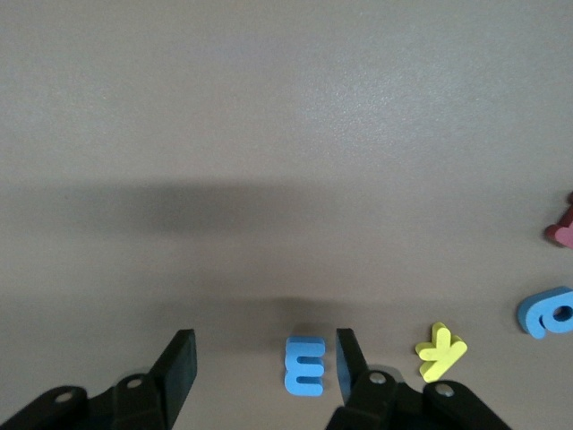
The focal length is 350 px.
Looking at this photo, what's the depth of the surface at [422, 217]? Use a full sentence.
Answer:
The distance from the camera to the surface at [422, 217] is 19.7 cm.
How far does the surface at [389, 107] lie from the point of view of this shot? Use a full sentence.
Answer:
The surface at [389, 107] has a depth from the camera of 18.8 cm.
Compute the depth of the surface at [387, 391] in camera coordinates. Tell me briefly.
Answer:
The depth of the surface at [387, 391] is 10.5 cm.
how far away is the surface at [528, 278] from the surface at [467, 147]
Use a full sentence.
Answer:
distance from the surface at [467, 147] to the surface at [528, 278] is roughly 8.6 cm
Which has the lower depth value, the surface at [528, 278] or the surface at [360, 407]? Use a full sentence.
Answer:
When the surface at [528, 278] and the surface at [360, 407] are compared by distance to the camera, the closer is the surface at [360, 407].
